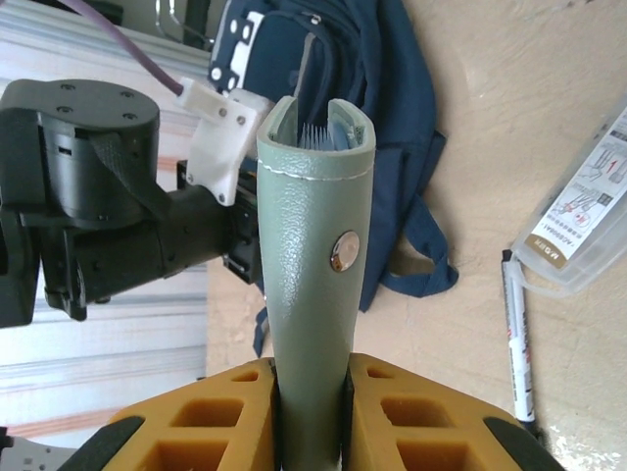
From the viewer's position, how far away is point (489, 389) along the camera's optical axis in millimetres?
253

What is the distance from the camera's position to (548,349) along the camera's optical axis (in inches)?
8.74

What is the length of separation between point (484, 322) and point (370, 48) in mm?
211

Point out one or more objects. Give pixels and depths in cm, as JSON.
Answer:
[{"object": "green snap-buttoned wallet", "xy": [313, 217], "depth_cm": 5.7}]

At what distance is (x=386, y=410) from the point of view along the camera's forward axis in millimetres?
70

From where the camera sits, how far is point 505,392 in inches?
9.61

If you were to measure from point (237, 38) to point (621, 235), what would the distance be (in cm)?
37.7

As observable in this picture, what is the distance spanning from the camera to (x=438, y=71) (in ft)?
0.987

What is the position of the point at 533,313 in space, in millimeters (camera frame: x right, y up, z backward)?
(133, -48, -230)

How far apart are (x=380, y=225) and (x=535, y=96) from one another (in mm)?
126

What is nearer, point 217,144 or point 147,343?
point 217,144

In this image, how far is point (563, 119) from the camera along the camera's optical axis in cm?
22.0

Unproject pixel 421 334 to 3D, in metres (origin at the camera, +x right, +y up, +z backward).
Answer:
(0.088, -0.080, -0.305)

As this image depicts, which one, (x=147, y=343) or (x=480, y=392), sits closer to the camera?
(x=480, y=392)

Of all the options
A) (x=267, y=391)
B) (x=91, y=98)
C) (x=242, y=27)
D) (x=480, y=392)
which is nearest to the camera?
(x=267, y=391)

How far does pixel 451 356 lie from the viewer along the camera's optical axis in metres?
0.280

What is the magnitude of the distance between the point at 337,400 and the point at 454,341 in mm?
231

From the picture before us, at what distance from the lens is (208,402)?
7.1cm
